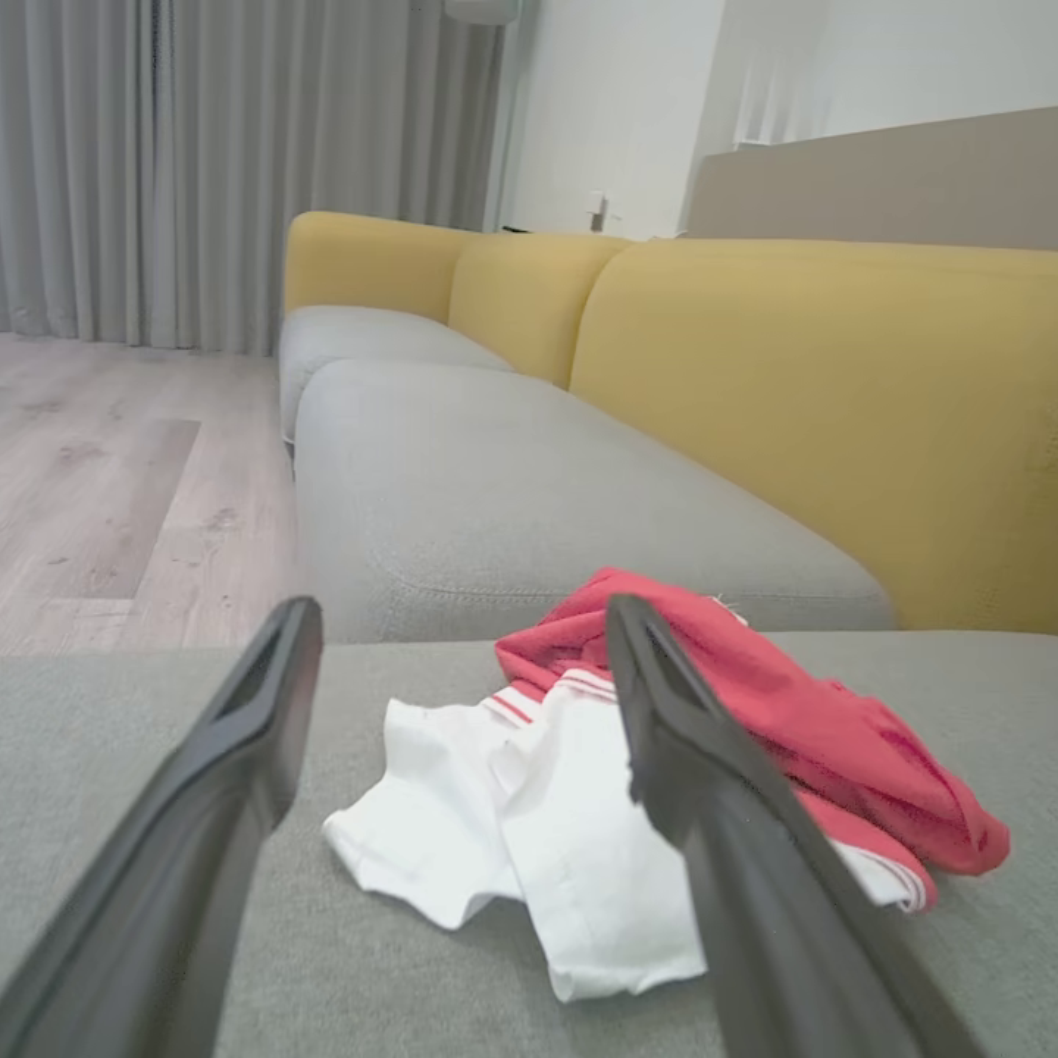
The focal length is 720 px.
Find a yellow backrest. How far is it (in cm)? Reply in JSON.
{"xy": [983, 406], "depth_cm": 69.4}
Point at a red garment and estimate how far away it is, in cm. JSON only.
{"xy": [841, 744], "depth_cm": 28.3}
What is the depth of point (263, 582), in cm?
127.2
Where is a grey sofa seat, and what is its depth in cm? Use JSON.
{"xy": [481, 490], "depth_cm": 74.3}
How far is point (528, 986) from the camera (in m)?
0.22
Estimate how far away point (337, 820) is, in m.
0.26
